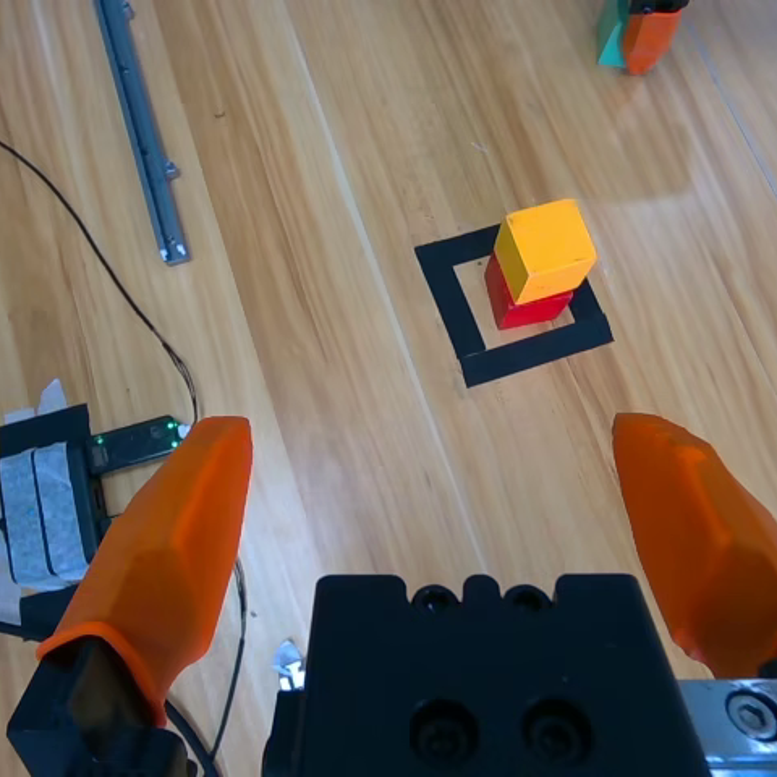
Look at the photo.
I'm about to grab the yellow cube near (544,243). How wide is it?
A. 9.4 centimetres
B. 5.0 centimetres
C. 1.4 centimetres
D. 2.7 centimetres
B
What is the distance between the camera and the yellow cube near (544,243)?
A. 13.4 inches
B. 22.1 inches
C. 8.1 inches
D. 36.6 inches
A
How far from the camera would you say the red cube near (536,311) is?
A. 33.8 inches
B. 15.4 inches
B
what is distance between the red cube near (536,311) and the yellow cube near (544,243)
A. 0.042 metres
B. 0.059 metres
B
